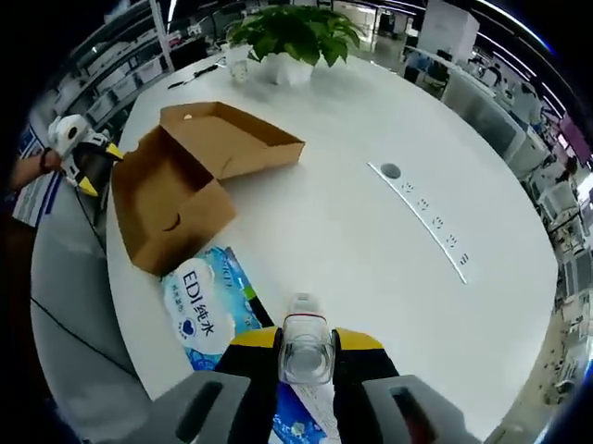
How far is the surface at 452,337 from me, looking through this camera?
8.4 in
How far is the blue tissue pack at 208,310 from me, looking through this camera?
6.8 in
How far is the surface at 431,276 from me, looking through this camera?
10.0 in
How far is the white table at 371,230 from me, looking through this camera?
11.1 in
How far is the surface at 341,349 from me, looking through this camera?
3.2 in
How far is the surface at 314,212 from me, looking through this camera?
11.5 in
